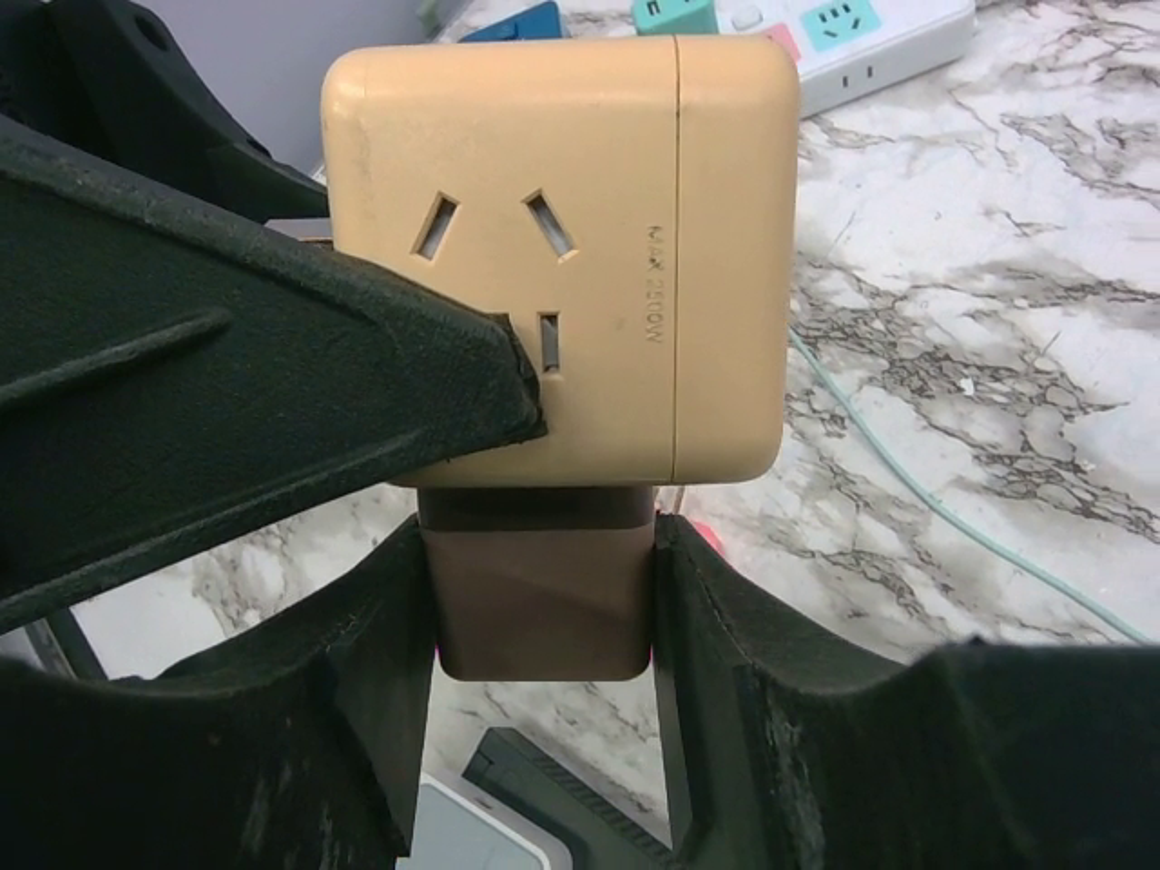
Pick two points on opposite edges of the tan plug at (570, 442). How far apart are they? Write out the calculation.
Physical span ≈ 10.1 cm
Opposite edges: (557, 40), (579, 677)
Span in the image = √((579 − 557)² + (677 − 40)²) = 637 px
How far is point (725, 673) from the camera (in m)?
0.08
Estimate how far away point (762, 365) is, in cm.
9.3
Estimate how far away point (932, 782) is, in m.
0.04
